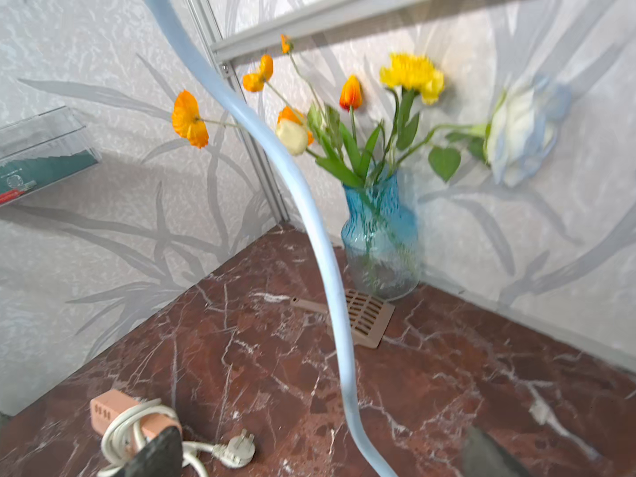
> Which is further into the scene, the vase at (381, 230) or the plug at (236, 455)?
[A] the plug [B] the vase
[B]
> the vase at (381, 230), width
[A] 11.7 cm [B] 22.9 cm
[A]
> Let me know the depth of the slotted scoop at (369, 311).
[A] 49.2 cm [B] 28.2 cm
[A]
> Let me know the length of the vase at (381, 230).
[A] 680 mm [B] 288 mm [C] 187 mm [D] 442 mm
[C]
